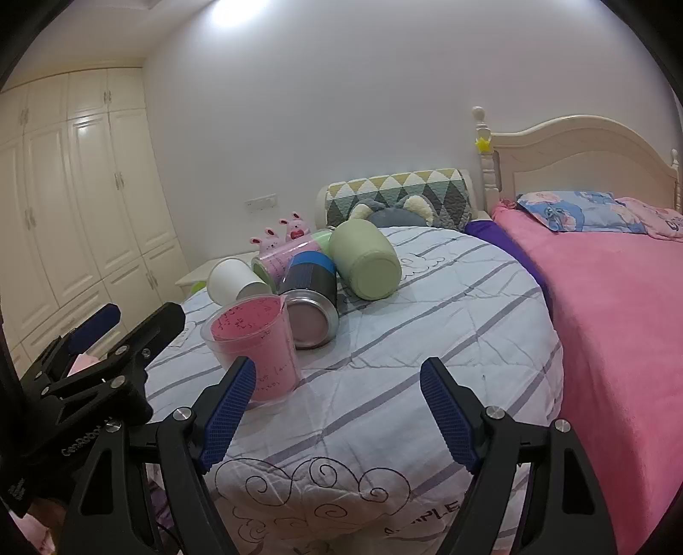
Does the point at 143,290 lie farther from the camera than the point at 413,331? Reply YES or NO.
YES
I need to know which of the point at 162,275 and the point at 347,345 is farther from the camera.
The point at 162,275
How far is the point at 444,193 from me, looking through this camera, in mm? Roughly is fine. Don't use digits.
One thousand eleven millimetres
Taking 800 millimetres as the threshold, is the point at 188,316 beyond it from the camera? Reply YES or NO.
NO
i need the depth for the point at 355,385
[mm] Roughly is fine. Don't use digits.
One hundred eighty-five millimetres
